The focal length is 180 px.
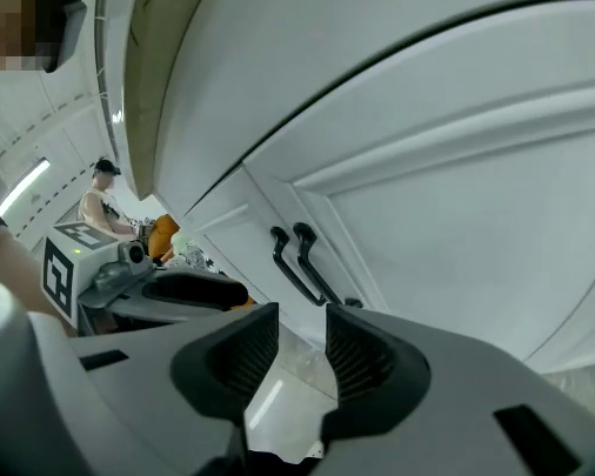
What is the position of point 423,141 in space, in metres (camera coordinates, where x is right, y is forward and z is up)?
(0.051, 0.056, 0.038)

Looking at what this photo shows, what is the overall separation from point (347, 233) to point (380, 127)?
0.243 ft

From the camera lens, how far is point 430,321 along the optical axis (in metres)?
0.151

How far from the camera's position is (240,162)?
0.125m

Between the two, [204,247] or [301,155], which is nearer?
[301,155]

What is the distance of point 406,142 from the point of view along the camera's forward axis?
0.060 m

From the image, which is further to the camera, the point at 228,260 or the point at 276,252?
the point at 228,260

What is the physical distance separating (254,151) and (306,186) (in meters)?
0.043

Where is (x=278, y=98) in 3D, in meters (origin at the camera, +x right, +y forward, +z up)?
(-0.010, 0.072, 0.069)

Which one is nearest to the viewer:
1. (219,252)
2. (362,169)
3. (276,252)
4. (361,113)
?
(361,113)

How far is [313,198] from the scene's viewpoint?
0.374ft

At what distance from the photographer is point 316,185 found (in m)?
0.104

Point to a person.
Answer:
(107, 202)

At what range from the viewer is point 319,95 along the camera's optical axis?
0.064 metres

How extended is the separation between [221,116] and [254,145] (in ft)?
0.103

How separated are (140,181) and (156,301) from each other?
0.225 metres

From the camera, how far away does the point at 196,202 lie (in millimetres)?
221

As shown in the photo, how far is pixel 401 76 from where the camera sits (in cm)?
4.3
